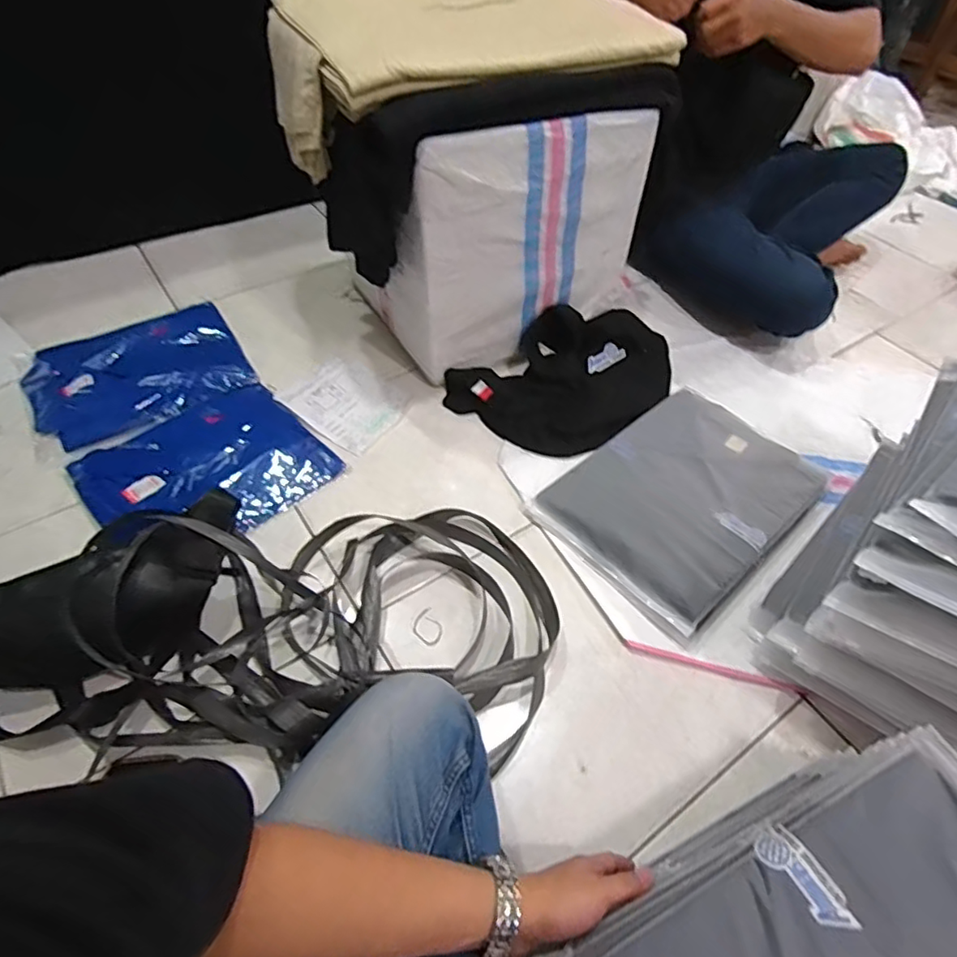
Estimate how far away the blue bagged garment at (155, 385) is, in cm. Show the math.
Endpoints: (31, 410), (238, 342)
Physical size ≈ 38.1 cm
Size in the image = sqrt((238 - 31)^2 + (410 - 342)^2) = 218 px
Focal length ≈ 570 px
Distance from the camera = focal length * physical size / size in the image = 570 * 38.1 / 218 = 99.6 cm
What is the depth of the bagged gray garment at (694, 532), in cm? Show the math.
Endpoints: (749, 425), (613, 584)
Physical size ≈ 31.8 cm
Size in the image = sqrt((749 - 613)^2 + (584 - 425)^2) = 209 px
Distance from the camera = focal length * physical size / size in the image = 570 * 31.8 / 209 = 86.7 cm
